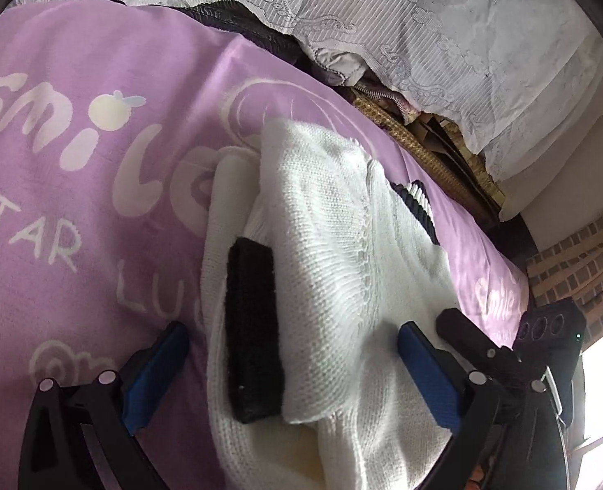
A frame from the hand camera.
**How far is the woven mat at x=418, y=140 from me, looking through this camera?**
48.2 cm

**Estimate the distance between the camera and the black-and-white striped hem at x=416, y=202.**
20.7 cm

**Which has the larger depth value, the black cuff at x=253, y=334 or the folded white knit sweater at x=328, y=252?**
the folded white knit sweater

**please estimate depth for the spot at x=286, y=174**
11.1 cm

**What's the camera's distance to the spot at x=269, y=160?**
11.8 cm

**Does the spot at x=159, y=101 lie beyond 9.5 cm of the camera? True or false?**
true

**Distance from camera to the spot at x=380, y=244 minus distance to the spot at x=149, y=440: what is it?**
7.8 cm

